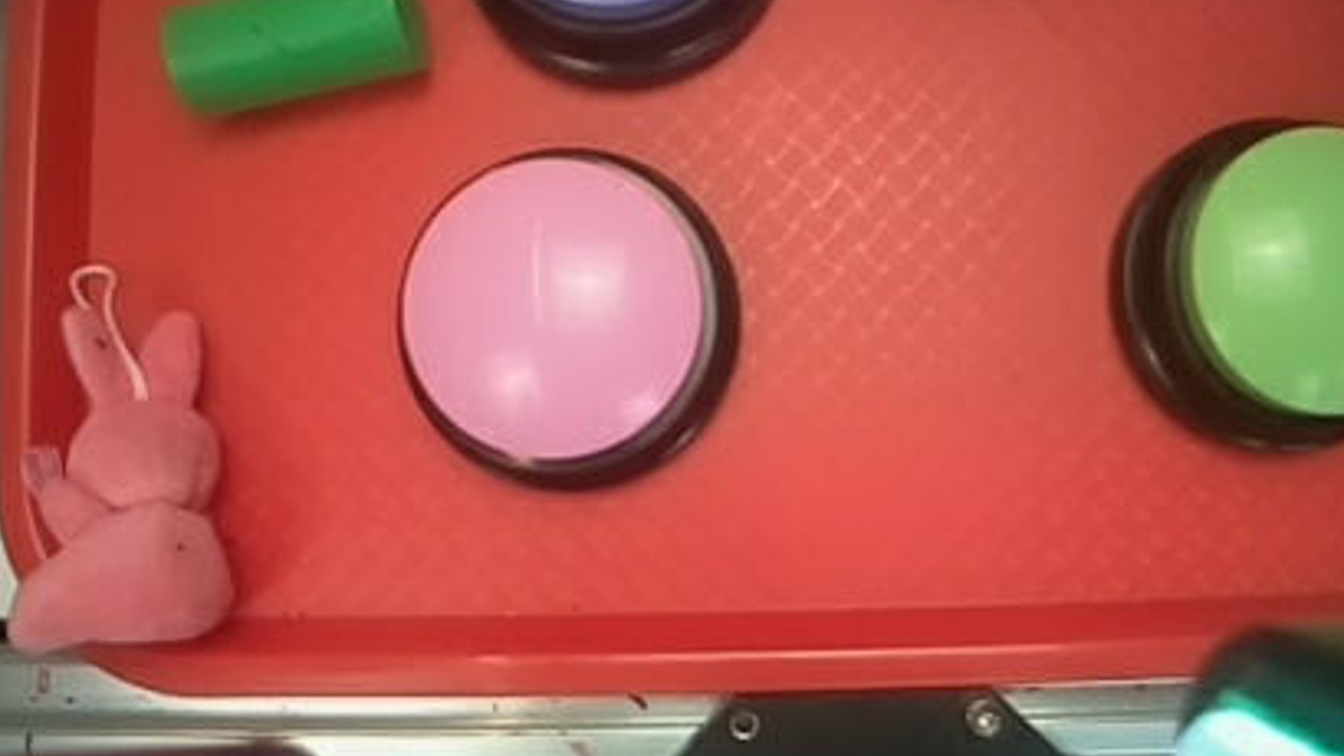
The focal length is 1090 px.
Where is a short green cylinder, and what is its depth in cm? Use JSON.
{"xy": [294, 41], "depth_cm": 25.8}
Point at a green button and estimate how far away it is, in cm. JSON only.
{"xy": [1306, 277], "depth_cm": 24.9}
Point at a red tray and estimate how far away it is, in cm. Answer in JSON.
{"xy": [869, 567], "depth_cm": 28.0}
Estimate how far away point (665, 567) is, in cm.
27.9
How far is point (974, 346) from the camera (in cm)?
28.2
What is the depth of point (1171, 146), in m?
0.29
